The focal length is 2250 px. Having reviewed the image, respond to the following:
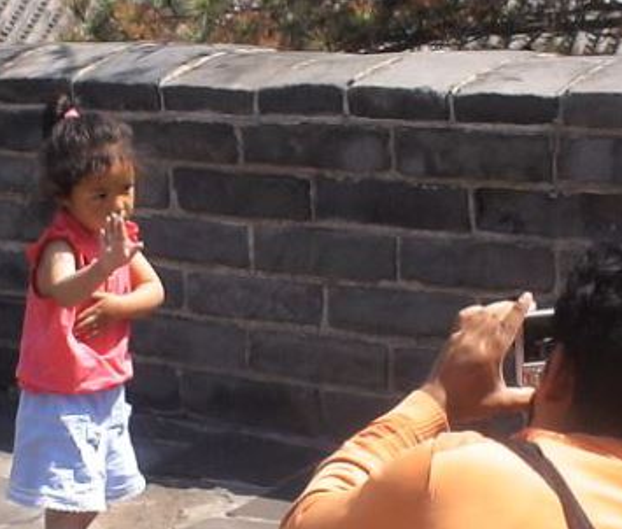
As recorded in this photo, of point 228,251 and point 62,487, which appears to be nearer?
point 62,487

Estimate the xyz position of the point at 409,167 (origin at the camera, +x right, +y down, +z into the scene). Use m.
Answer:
(0.26, -0.26, 5.98)

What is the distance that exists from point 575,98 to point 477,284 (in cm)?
59

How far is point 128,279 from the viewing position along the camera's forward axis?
5301 mm

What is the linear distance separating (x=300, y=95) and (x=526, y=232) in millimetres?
762

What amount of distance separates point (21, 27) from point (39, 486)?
22.4 metres

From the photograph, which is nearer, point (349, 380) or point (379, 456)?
point (379, 456)

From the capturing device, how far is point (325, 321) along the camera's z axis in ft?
20.5

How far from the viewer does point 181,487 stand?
19.9 feet

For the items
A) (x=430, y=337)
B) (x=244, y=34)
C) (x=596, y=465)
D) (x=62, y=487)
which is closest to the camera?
(x=596, y=465)

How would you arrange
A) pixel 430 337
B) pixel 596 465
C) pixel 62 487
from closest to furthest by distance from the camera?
pixel 596 465 → pixel 62 487 → pixel 430 337

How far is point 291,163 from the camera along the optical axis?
20.4 ft

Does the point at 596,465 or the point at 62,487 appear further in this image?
the point at 62,487

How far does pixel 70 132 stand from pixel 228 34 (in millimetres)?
4866

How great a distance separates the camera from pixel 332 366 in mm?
6252

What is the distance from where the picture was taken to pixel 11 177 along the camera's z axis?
678 centimetres

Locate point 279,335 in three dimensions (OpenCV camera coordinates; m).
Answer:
(-0.09, 0.20, 6.34)

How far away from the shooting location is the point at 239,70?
6372 mm

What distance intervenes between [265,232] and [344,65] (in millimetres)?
515

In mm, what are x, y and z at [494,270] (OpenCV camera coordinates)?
(481, 16, 5888)

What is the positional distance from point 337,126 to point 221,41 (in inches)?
152

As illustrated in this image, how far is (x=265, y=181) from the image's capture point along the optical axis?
6274 millimetres

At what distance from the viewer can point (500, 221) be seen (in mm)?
5864
